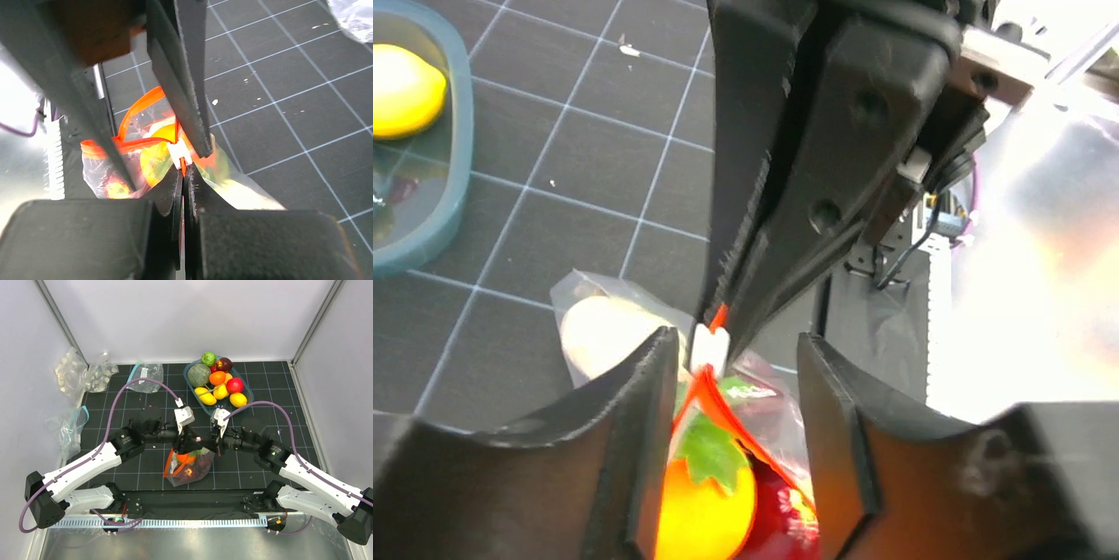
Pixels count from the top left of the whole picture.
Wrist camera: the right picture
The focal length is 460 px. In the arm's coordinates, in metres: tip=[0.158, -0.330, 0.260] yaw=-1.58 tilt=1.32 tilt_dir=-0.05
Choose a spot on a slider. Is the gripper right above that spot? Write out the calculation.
Slider: at (709, 346)
Where the gripper would land: (737, 339)
Gap right in the image ~ -0.008 m
Gap up in the image ~ -0.002 m
Image right, in the arm's axes = (cos(yaw), sin(yaw)) = (cos(-1.58), sin(-1.58)) = (-0.009, -1.000)
Image up, in the arm's axes = (-sin(yaw), cos(yaw)) = (1.000, -0.009)
Move = gap right * image right + gap up * image up = -0.008 * (-0.009, -1.000) + (-0.002) * (1.000, -0.009) = (-0.002, 0.008) m
Goal = tip + move = (0.158, -0.330) + (-0.002, 0.008) = (0.156, -0.322) m
Distance to move = sqrt((-0.002)**2 + 0.008**2) = 0.008 m
Lined up (within 0.02 m)? 0.008 < 0.02, so yes
